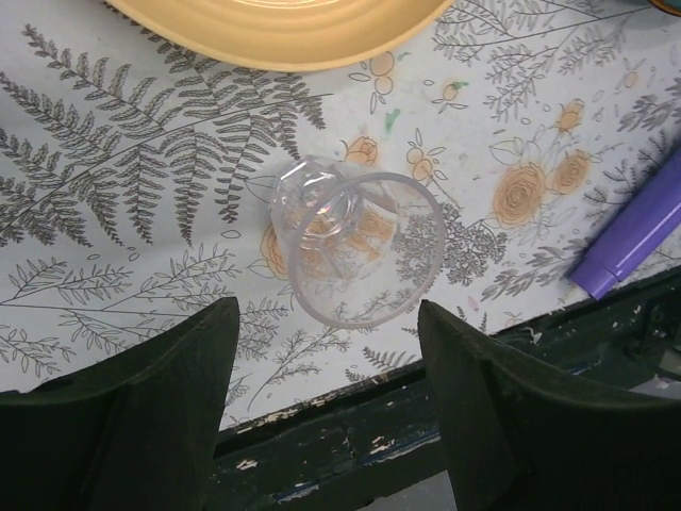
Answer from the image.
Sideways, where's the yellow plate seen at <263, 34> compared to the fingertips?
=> 0.026 m to the left
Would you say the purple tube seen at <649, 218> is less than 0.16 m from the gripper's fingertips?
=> No
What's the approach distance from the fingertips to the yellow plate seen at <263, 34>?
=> 0.090 m
